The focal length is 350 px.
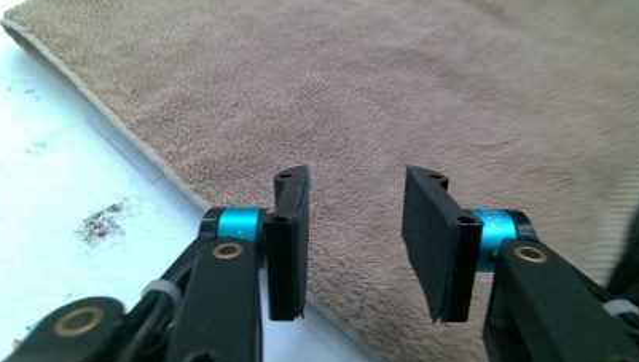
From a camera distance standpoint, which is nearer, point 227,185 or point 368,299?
point 368,299

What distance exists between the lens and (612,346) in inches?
1.89

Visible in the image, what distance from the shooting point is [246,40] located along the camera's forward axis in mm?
246

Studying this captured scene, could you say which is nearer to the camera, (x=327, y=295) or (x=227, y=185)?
(x=327, y=295)

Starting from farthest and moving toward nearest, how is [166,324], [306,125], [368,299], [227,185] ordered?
[306,125] → [227,185] → [368,299] → [166,324]

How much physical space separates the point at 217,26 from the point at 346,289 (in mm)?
214

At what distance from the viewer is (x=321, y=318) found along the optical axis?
13.9 centimetres

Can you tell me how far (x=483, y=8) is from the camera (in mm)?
263

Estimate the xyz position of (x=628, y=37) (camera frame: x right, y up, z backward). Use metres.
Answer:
(0.217, 0.100, -0.237)

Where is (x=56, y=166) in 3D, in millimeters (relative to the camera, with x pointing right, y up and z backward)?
(-142, 8, -187)

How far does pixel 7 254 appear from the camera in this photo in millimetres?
159

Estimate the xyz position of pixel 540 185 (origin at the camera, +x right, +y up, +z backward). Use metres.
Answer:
(0.112, -0.002, -0.172)

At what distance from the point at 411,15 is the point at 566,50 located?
10.9 cm

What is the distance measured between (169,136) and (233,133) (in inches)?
1.41

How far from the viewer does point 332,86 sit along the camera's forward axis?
0.711 ft

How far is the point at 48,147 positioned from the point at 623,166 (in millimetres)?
313

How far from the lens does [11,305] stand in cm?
14.5

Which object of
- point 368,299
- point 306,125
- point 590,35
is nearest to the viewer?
point 368,299

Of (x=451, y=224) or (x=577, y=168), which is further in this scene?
(x=577, y=168)

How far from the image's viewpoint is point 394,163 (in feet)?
0.596

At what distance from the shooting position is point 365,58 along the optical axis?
9.14 inches

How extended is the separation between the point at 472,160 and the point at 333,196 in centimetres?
7.7

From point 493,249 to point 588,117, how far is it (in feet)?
0.582
